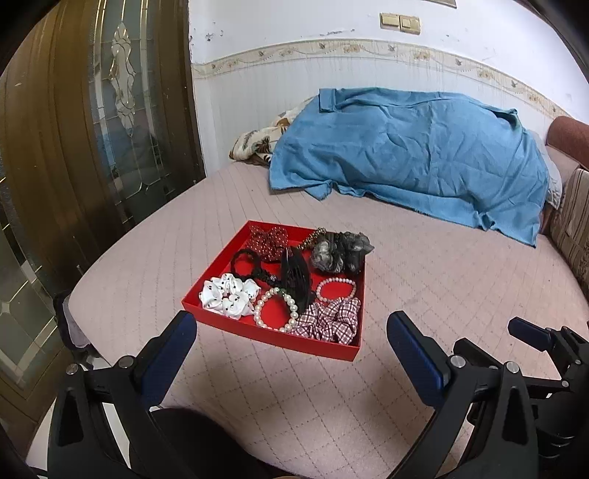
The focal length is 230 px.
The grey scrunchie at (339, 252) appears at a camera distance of 0.355 m.
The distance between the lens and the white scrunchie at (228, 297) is 0.308 m.
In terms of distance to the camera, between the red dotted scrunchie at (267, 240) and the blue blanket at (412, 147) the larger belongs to the blue blanket.
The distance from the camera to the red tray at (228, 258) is 0.389 m.
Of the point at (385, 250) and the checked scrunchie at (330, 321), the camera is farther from the point at (385, 250).
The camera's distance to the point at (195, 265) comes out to 0.395 m.
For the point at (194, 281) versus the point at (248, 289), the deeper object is the point at (194, 281).
